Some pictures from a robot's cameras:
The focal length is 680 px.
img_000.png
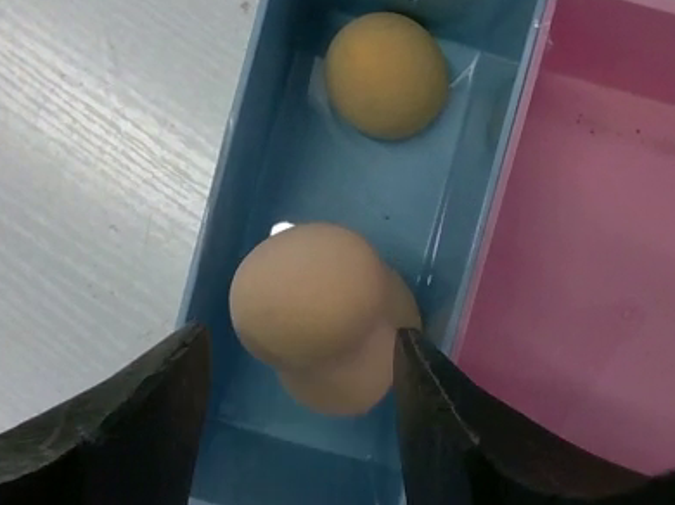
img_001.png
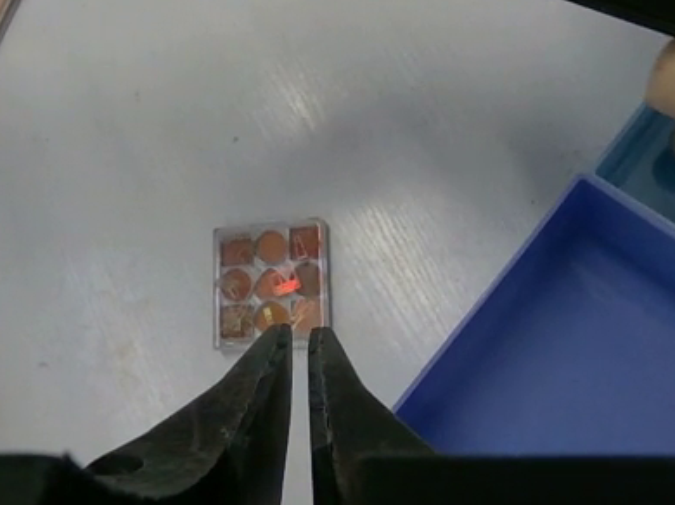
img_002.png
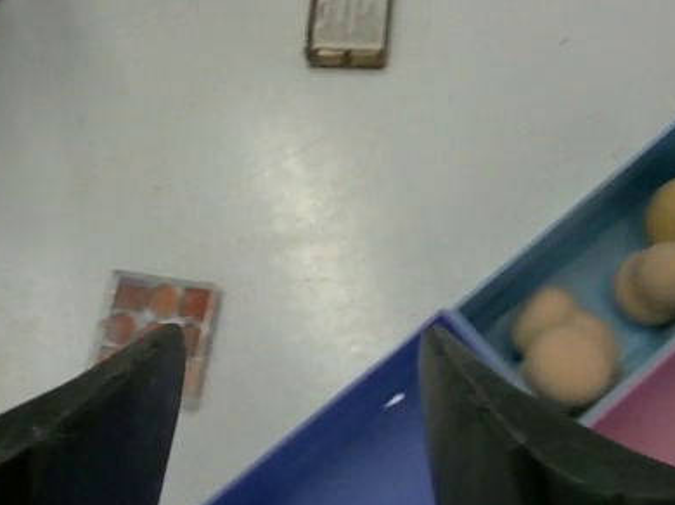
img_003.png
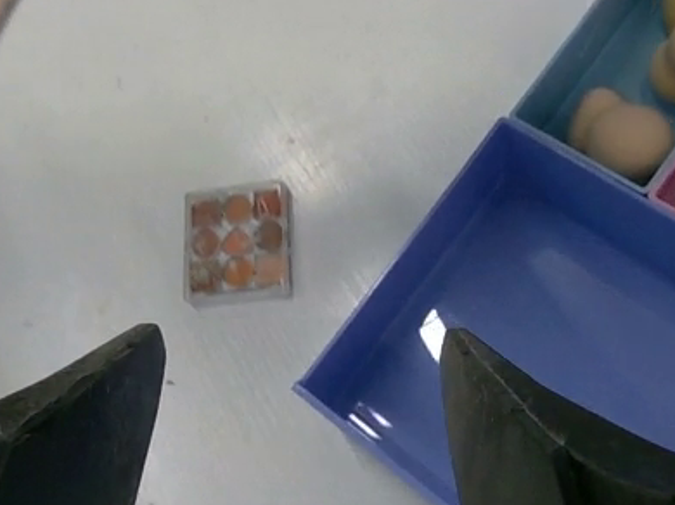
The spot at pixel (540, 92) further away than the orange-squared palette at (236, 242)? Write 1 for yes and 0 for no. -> 0
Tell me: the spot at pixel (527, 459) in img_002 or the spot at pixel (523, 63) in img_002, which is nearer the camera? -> The closer one is the spot at pixel (527, 459) in img_002.
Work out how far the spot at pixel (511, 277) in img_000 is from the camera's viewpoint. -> Roughly 9.9 inches.
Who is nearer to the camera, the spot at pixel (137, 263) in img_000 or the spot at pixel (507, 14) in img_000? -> That would be the spot at pixel (507, 14) in img_000.
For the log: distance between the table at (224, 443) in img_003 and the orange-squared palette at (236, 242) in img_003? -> About 4.7 inches apart.
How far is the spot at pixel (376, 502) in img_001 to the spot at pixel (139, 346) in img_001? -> 14.9 inches
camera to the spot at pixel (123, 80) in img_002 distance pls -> Maybe 17.9 inches.
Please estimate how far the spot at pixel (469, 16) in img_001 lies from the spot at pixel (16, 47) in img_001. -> About 12.1 inches apart.
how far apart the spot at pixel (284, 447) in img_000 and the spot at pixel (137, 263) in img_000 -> They're about 3.4 inches apart.
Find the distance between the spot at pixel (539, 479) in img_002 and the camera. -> The spot at pixel (539, 479) in img_002 sits about 2.8 inches away.
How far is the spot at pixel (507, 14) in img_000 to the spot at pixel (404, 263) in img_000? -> My estimate is 3.6 inches.
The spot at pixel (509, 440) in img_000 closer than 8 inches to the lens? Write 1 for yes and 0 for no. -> 1
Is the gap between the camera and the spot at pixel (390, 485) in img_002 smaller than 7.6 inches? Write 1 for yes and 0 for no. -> 0
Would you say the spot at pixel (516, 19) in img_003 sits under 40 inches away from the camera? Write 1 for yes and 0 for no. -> 1
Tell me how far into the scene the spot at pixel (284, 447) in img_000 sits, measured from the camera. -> Somewhere near 9.7 inches.
